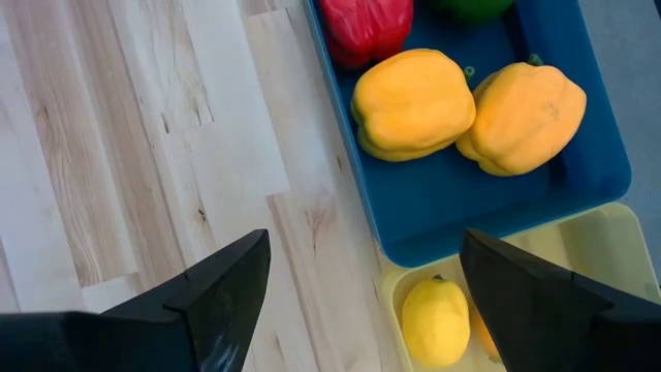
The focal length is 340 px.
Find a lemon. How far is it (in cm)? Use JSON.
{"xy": [435, 310], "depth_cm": 23.8}
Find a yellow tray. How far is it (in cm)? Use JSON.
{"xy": [593, 243], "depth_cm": 27.0}
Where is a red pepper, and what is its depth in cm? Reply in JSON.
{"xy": [368, 24], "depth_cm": 22.4}
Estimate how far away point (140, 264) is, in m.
0.258
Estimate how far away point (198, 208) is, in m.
0.265
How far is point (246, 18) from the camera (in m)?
0.278
